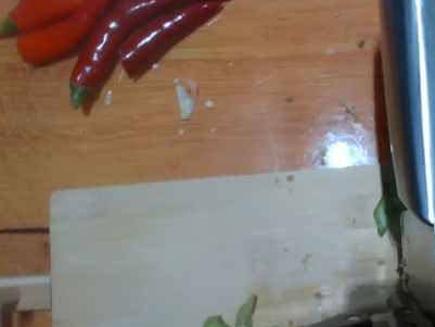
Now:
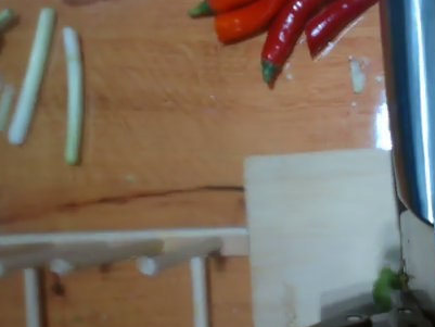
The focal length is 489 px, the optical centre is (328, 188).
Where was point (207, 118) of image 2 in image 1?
[11, 151]
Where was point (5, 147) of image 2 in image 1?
out of view
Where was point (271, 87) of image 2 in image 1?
[87, 114]
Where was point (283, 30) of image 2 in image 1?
[97, 51]
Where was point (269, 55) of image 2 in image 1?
[78, 78]
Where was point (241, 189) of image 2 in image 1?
[47, 230]
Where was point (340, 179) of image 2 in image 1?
[157, 218]
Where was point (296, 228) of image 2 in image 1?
[105, 278]
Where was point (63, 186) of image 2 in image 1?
out of view
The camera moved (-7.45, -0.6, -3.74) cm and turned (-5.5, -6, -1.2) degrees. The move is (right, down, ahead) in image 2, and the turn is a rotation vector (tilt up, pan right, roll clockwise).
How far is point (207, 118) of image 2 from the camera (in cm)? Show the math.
Match in image 1: (11, 151)
Lens distortion: small
Without the rotation = (11, 151) rotated by (5.5, 6, 1.2) degrees = (77, 101)
Disparity in x = 77 - 207 = -130 px
Pixels from centre = 77 - 328 = -251 px
Depth = (focal length * move right - pixels from centre * move ahead) / disparity = (489 * (-7.45) - (-251) * (-3.74)) / (-130) = (-3643.05 - 938.74) / (-130) = -4581.79 / (-130) = 35.2 cm
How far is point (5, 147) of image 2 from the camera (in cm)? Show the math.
Match in image 1: out of view, so can't triangulate
Depth by eye ≈ 38.0 cm
